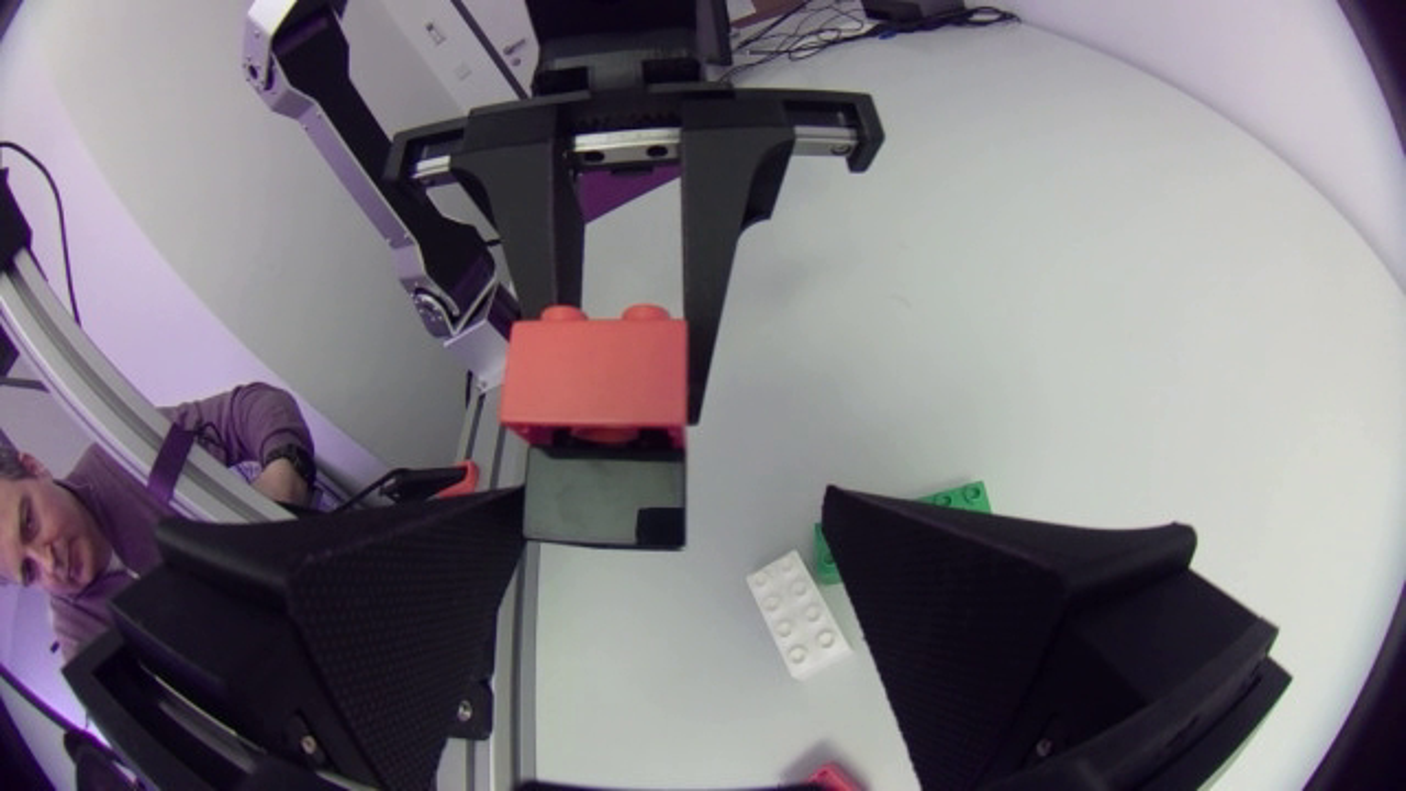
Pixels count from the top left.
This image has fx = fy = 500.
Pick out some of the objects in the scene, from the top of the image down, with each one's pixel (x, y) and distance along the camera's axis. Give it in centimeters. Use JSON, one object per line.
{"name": "green toy brick", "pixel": [972, 497], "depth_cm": 21.8}
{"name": "white toy brick", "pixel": [802, 627], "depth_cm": 22.0}

